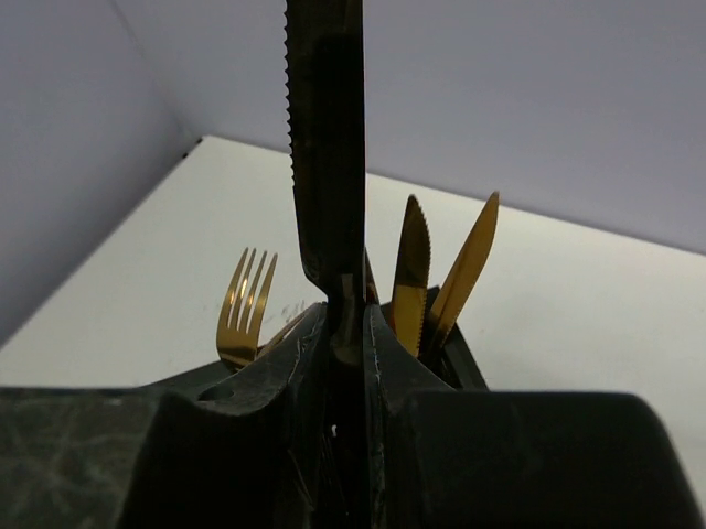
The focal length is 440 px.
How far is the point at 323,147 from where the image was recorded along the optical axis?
4.29 inches

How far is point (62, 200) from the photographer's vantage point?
46.8 centimetres

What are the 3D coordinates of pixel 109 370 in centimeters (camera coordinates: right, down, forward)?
(-21.8, 9.4, 37.1)

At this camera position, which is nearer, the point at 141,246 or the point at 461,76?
the point at 461,76

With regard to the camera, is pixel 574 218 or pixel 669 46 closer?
pixel 669 46

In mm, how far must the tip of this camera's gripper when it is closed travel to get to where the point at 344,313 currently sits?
10

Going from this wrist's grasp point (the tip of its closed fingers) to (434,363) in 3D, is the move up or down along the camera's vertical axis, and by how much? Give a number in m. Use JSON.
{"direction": "down", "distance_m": 0.028}

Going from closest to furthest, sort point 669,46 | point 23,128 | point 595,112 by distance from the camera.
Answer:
1. point 669,46
2. point 595,112
3. point 23,128

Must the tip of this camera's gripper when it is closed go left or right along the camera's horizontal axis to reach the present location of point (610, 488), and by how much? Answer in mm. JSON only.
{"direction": "right", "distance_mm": 22}

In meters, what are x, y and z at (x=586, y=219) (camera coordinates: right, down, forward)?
(0.193, -0.036, 0.370)

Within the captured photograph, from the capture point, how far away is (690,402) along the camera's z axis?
28.0 centimetres

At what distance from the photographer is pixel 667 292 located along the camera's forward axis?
32.6 cm

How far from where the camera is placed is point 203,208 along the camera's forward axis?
0.47 m

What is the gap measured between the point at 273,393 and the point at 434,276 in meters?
0.31

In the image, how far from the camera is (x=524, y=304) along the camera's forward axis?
1.118 feet

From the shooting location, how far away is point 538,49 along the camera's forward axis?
11.06 inches

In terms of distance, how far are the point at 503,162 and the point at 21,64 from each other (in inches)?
17.84

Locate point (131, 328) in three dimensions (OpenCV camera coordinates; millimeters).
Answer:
(-211, 61, 394)

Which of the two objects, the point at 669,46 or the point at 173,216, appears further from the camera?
the point at 173,216

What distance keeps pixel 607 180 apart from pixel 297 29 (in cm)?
31.2

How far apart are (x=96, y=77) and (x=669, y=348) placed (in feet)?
1.94

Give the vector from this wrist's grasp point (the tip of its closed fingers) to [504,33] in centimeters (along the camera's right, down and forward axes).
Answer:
(9.9, -17.0, 13.4)

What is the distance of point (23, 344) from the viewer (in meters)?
0.41

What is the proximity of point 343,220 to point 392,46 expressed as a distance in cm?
26.3

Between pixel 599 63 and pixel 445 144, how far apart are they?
0.14 metres

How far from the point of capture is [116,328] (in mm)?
397

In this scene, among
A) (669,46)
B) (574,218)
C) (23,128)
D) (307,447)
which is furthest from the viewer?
(23,128)
